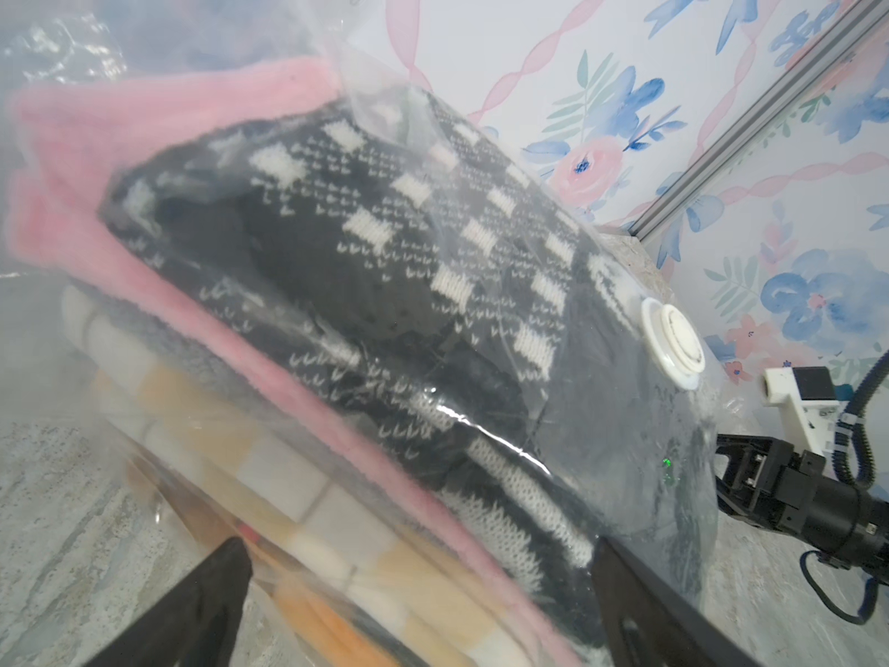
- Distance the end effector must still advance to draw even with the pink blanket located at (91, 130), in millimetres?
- I'd say 88 mm.
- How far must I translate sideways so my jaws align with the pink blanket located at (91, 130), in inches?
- Roughly 4.7 in to the left for the pink blanket located at (91, 130).
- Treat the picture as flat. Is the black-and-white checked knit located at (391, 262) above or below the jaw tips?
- The black-and-white checked knit located at (391, 262) appears above the jaw tips in the picture.
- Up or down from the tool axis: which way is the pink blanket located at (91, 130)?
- In gripper coordinates, the vertical direction toward the pink blanket located at (91, 130) is up.
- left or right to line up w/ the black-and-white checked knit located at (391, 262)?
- I'd say left.
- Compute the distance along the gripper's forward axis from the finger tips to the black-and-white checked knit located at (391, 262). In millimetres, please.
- Still 76 mm.
